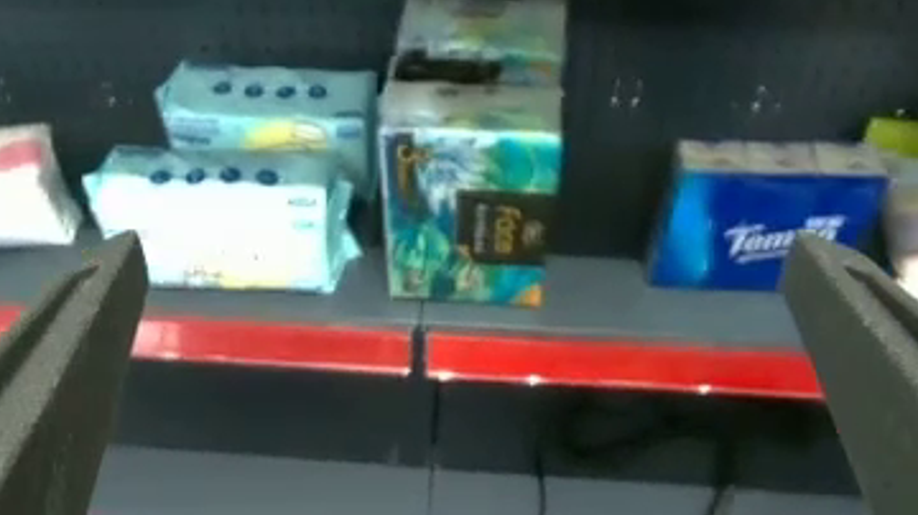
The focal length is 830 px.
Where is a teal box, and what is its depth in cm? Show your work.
Position in the image: (467, 136)
Edges: (383, 191), (553, 197)
Apparent size = √((553 - 383)² + (197 - 191)²) = 170 px
Real size ≈ 12.9 cm
Distance from the camera = focal length × real size / apparent size = 830 × 12.9 / 170 = 63.0 cm
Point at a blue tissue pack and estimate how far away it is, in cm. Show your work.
Position in the image: (761, 192)
Edges: (662, 213), (877, 219)
Apparent size = √((877 - 662)² + (219 - 213)²) = 215 px
Real size ≈ 17.0 cm
Distance from the camera = focal length × real size / apparent size = 830 × 17.0 / 215 = 65.6 cm
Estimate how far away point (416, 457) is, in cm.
104.9
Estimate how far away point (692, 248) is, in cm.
70.1
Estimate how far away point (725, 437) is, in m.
1.061
